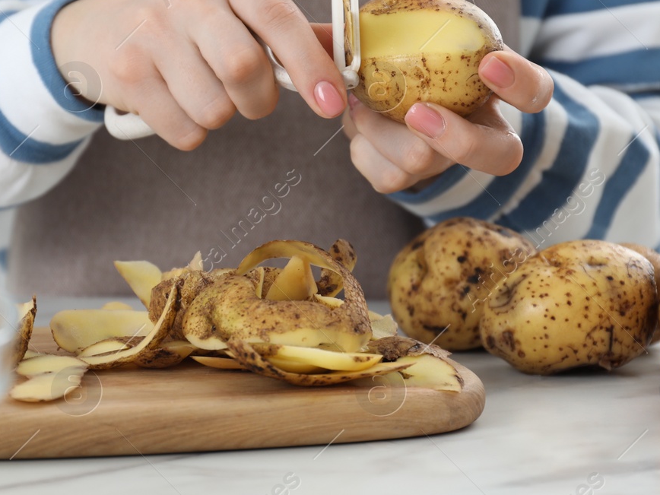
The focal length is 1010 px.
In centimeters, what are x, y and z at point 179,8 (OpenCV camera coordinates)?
(-9, -15, 62)

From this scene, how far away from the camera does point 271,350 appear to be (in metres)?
0.53

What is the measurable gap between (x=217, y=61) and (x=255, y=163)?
395 millimetres

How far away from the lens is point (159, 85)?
0.65 metres

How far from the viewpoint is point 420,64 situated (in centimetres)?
61

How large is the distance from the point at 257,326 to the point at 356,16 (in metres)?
0.19

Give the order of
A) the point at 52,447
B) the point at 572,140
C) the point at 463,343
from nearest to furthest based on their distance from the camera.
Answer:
the point at 52,447 < the point at 463,343 < the point at 572,140

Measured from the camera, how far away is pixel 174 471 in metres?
0.49

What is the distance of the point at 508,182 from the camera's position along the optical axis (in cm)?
97

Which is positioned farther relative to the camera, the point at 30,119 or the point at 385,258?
the point at 385,258

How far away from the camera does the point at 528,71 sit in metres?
0.60

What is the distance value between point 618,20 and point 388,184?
0.53 m

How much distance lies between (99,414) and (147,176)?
520mm

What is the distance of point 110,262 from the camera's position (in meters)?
1.00

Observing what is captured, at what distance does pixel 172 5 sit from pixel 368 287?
1.62 feet

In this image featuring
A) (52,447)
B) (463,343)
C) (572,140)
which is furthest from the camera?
(572,140)

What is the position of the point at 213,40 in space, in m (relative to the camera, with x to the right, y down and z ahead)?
(-0.07, -0.12, 0.60)

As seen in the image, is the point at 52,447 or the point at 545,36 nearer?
the point at 52,447

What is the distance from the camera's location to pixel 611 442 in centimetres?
54

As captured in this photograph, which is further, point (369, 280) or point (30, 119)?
point (369, 280)

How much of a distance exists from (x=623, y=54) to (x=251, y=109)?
0.62m

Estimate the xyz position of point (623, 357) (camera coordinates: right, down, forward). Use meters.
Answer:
(0.19, 0.07, 0.68)

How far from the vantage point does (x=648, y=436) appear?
0.55 m
